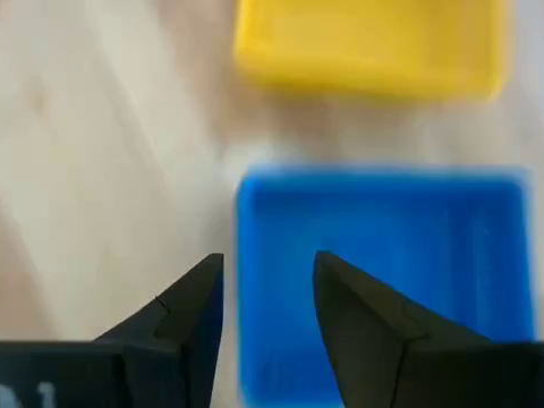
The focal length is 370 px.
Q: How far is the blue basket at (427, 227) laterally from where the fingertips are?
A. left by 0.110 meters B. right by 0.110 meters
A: B. right by 0.110 meters
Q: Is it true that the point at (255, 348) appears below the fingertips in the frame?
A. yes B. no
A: A. yes
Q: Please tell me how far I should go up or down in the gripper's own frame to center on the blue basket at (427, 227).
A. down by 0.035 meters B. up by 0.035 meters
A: A. down by 0.035 meters
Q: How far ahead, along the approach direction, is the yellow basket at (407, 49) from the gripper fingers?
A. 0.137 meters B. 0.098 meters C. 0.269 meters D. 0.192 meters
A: D. 0.192 meters
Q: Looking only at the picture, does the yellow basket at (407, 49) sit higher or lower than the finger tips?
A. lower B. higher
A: B. higher
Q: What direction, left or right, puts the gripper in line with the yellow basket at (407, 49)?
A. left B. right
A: B. right
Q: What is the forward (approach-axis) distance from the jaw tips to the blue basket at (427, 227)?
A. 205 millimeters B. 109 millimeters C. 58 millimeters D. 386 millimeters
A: B. 109 millimeters
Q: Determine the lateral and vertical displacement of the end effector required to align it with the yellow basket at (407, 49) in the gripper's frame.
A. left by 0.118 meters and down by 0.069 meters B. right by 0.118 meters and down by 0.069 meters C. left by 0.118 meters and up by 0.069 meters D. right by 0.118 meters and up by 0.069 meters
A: D. right by 0.118 meters and up by 0.069 meters
